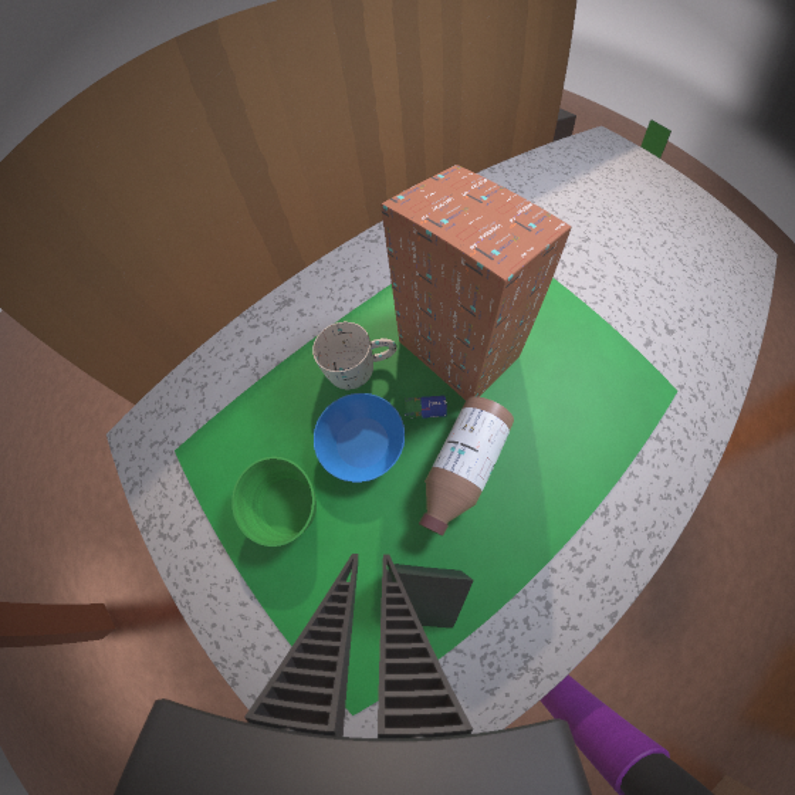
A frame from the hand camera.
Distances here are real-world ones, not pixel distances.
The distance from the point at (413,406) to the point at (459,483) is 0.116 m.
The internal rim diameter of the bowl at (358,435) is 0.106 m.
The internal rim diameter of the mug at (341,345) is 0.070 m.
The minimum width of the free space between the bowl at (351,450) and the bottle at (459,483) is 0.038 m.
